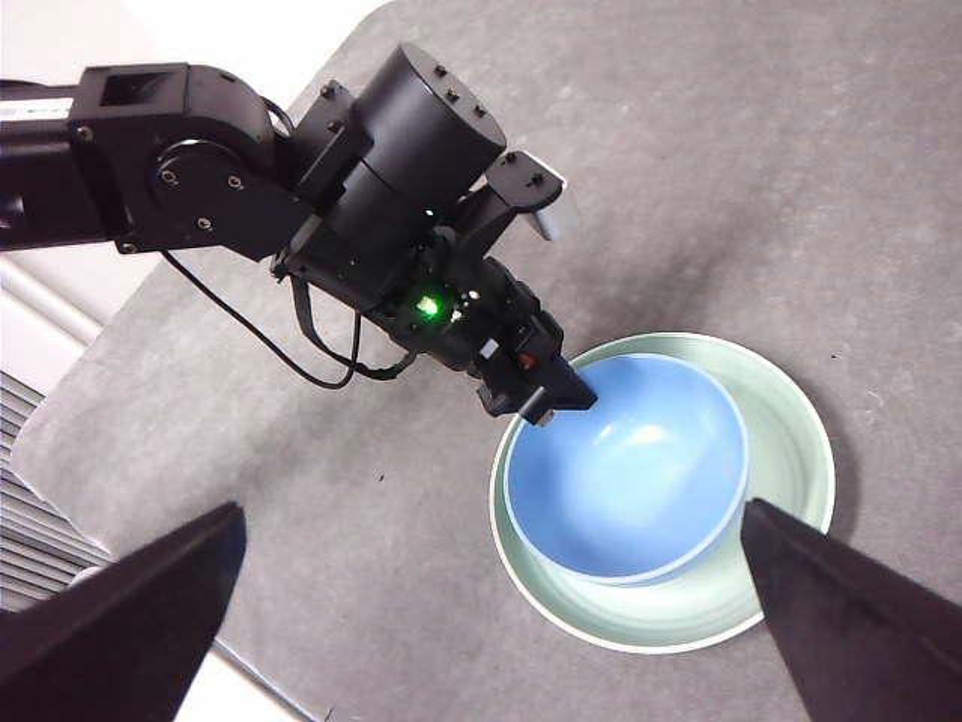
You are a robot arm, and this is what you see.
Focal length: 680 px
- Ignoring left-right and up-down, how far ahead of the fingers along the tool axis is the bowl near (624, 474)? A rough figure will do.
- 25 centimeters
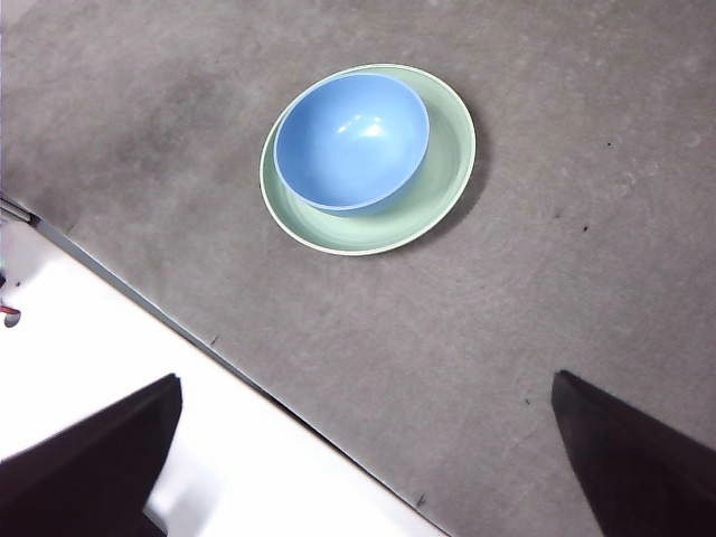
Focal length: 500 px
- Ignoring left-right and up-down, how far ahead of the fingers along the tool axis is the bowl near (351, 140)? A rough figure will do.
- 38 centimeters
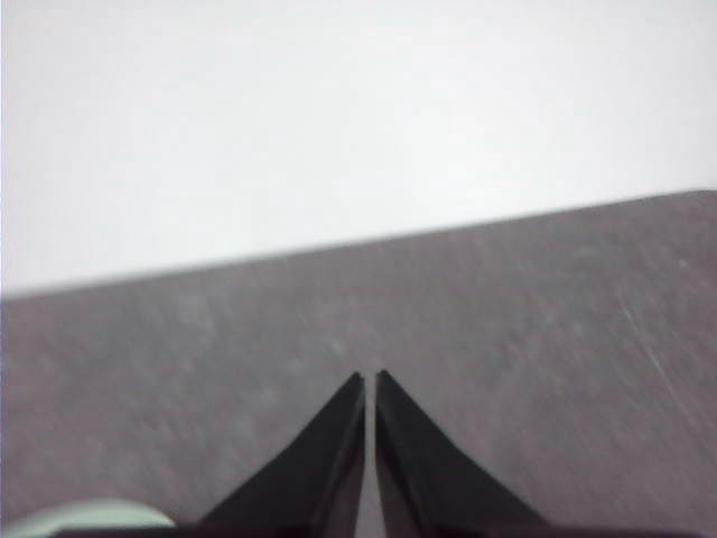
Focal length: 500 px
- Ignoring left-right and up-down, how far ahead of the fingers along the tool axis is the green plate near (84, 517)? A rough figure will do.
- 14 centimeters
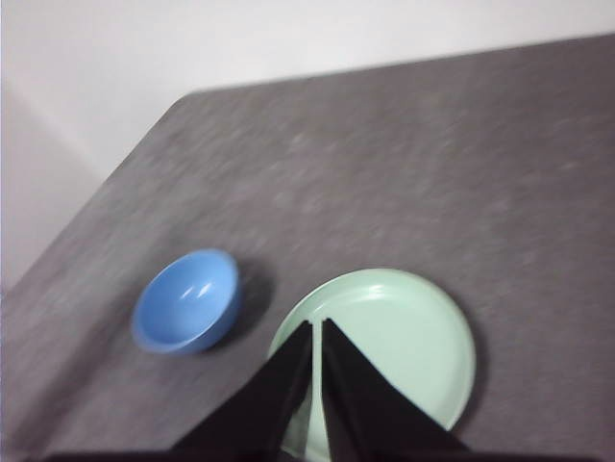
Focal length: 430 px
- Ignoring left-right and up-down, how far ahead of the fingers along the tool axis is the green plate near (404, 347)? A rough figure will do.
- 25 centimeters
